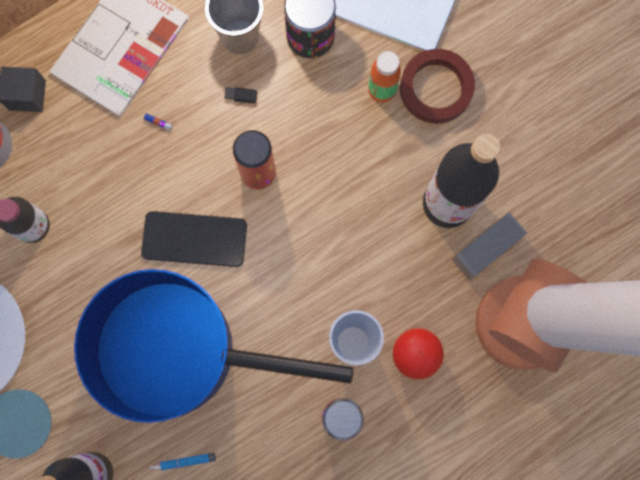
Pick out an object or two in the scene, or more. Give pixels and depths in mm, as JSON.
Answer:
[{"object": "can", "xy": [254, 159], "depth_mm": 1184}, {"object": "block", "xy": [22, 89], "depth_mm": 1286}]

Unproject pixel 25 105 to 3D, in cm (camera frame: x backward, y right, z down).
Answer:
(-130.4, -43.3, -19.8)

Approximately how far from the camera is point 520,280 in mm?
1155

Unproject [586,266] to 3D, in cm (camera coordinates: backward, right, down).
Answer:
(-129.7, 38.9, 3.9)

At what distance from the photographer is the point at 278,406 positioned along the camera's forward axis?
4.131 feet

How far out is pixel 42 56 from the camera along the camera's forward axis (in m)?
1.349

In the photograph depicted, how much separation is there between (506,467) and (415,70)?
23.20 inches

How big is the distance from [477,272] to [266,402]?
0.351 meters

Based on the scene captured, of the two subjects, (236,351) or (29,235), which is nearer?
(236,351)

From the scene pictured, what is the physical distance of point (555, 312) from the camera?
102.8 cm

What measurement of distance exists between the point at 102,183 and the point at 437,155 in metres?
0.499

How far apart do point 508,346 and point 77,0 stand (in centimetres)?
82.6

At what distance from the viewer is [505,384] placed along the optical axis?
4.155 ft

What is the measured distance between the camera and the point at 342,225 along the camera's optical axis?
1306mm

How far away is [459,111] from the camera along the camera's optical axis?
131.2 centimetres

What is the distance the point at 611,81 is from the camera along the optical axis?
53.02 inches

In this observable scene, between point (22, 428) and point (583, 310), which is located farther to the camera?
point (22, 428)

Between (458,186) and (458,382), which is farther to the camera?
(458,382)
